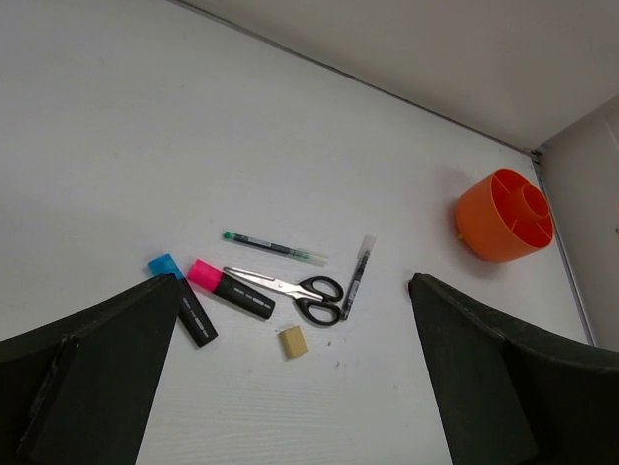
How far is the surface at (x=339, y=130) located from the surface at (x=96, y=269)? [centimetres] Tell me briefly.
Roughly 42.2 cm.
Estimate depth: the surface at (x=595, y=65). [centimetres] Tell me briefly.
The depth is 72.9 cm.
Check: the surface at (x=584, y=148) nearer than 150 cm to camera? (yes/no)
yes
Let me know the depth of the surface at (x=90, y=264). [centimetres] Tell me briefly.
Estimated at 39.1 cm.
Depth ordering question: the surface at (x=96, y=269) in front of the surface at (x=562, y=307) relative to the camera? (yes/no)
yes
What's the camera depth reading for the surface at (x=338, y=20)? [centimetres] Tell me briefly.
The surface at (x=338, y=20) sits about 65.0 cm away.
